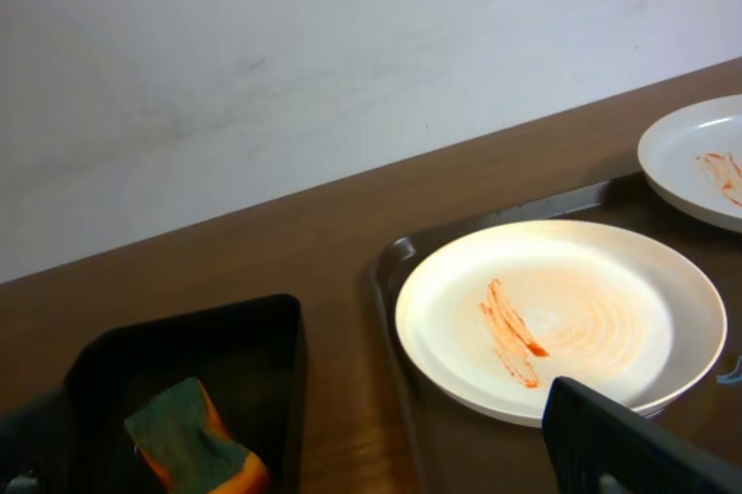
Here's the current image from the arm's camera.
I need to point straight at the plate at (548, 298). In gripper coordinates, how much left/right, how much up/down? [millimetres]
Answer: 165 right / 112 down
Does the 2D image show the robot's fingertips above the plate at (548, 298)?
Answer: no
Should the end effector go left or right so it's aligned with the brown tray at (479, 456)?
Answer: right
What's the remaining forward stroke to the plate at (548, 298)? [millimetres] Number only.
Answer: 210
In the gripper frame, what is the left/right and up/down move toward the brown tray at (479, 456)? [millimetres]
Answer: 89 right / 143 down
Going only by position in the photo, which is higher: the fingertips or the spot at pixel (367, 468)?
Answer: the fingertips
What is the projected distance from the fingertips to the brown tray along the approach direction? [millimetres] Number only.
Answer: 105
